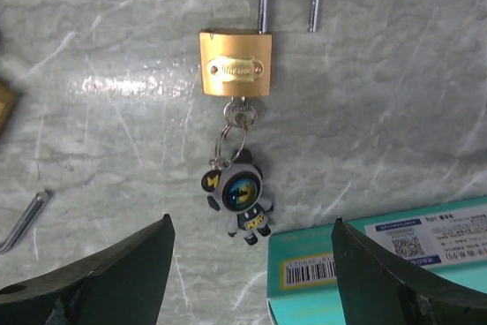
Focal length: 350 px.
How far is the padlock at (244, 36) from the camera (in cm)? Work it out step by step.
Real size ≈ 2.9 cm
Opposite edges: (199, 36), (271, 36)
Apparent size = 271 - 199 = 72 px
Distance = focal length * real size / apparent size = 350 * 2.9 / 72 = 14.1 cm
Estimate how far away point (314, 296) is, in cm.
16.9
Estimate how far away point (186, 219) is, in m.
0.207
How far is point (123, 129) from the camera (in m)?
0.176
